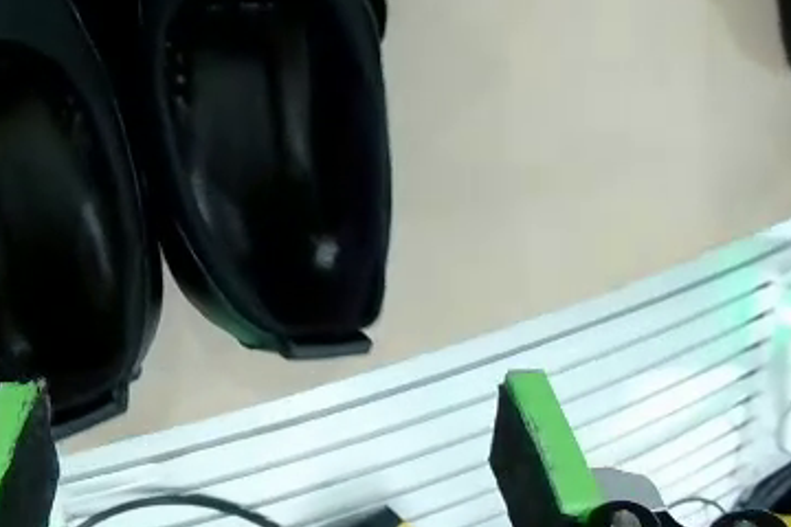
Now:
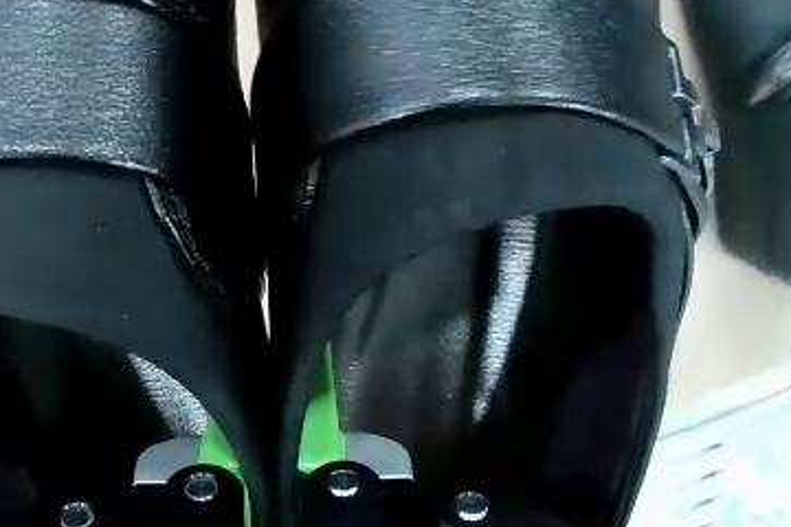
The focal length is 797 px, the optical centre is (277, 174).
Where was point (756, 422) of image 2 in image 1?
out of view
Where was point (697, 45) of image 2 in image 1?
out of view
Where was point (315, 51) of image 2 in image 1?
moved
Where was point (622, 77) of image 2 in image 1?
moved
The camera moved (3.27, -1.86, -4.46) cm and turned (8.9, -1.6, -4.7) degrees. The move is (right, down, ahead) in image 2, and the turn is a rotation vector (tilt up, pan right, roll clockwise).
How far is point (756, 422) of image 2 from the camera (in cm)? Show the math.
Match in image 1: out of view, so can't triangulate
Estimated depth ≈ 60.5 cm
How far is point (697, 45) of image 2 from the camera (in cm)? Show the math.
Match in image 1: out of view, so can't triangulate
Estimated depth ≈ 37.8 cm
